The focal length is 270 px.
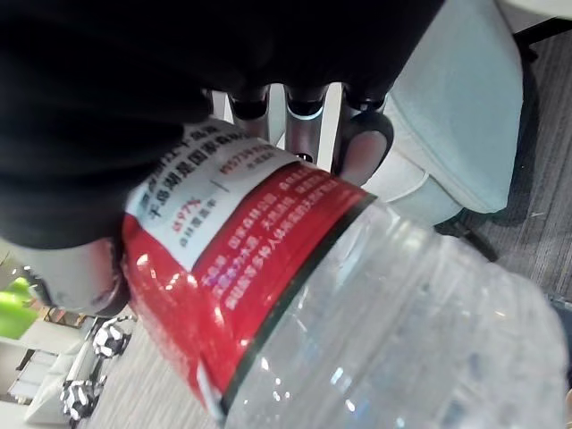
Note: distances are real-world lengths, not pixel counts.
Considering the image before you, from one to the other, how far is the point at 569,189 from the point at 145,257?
854mm

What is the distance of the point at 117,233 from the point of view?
7.4 cm

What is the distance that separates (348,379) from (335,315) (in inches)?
0.52

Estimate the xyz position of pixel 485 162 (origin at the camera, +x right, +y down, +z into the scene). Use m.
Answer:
(0.349, -0.106, 0.454)

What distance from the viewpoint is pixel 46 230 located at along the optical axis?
0.205 ft

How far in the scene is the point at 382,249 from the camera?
67 mm

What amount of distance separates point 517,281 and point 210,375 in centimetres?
8.1

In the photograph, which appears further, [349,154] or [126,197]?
[349,154]

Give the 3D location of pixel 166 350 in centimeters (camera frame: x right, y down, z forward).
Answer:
(-3.2, 3.6, 7.7)

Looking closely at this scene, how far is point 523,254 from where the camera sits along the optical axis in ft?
1.930

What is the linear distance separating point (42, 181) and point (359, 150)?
0.320 ft

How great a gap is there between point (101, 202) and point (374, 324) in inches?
2.69

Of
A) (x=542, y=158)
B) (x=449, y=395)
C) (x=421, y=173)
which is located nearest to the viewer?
(x=449, y=395)

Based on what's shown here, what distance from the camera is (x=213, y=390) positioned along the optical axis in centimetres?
6.6

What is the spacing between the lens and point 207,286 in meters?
0.066

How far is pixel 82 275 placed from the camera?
0.076m

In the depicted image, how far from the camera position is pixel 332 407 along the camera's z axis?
0.186 ft

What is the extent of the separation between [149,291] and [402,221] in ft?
0.233

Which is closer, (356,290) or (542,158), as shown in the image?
(356,290)

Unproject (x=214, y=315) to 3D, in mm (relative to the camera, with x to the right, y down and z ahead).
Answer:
(-15, 21, 64)

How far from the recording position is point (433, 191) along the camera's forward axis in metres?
0.422

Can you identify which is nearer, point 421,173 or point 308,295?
point 308,295

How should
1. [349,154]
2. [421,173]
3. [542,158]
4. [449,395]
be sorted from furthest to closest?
[542,158] > [421,173] > [349,154] > [449,395]
